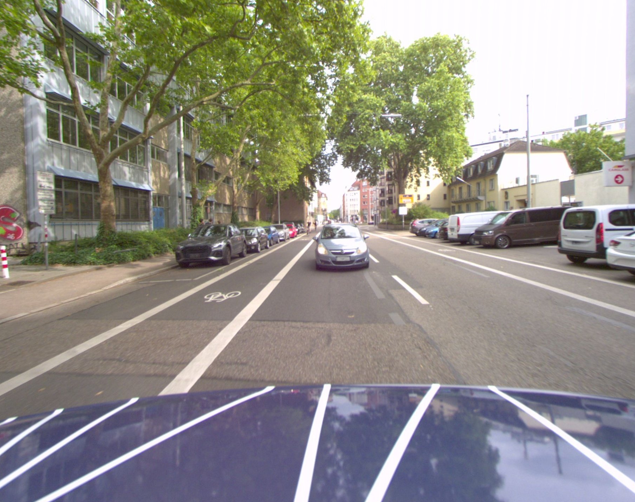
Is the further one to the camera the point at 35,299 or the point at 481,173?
the point at 481,173

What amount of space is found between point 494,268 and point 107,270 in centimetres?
1342

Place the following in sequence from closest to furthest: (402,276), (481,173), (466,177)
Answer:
(402,276)
(481,173)
(466,177)

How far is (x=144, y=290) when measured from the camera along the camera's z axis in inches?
358

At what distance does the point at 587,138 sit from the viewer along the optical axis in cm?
4290

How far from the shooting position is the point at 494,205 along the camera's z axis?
45.4 m

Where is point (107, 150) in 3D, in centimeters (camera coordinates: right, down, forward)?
(-871, -419, 1333)

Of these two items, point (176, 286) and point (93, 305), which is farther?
point (176, 286)

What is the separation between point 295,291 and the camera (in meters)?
7.82

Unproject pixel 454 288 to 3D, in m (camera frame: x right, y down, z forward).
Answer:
(3.22, 0.86, 7.51)

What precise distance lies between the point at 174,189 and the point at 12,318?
72.5 feet

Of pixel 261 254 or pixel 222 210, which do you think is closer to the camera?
pixel 261 254

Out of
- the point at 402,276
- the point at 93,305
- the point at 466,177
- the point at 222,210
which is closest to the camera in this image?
the point at 93,305

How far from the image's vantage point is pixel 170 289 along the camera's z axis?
9.05 meters

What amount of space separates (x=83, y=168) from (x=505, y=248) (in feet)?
71.9

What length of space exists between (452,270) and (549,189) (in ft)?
107

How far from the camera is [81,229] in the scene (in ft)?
55.9

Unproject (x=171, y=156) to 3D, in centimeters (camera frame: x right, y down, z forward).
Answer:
(-1227, -797, 2688)

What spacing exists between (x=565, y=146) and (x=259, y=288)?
201ft

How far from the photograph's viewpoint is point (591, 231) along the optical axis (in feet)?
29.4

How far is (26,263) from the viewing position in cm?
1189

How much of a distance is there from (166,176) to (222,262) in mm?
18212

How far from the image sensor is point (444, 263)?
11735 millimetres
